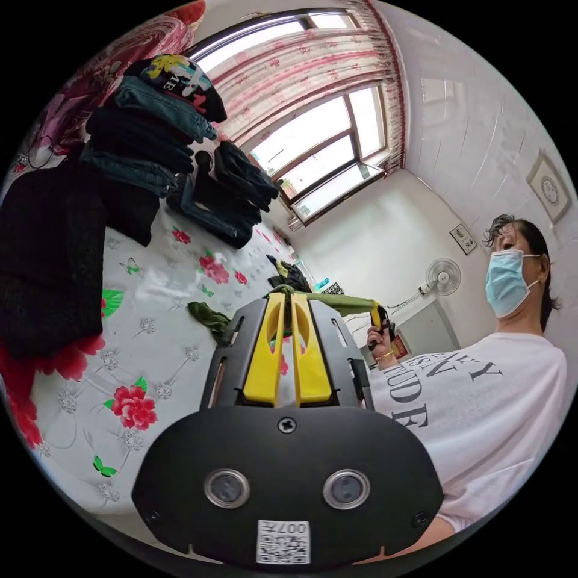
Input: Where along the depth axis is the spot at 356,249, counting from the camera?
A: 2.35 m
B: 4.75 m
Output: A
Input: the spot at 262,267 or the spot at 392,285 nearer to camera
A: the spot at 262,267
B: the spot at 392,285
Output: A
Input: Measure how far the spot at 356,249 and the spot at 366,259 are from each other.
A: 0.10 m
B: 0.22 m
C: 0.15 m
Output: B
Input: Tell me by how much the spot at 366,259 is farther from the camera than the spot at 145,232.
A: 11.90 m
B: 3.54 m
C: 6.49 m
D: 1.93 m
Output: D
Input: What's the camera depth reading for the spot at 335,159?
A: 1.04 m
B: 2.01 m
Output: B
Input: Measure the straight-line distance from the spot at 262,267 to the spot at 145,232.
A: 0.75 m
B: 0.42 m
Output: A
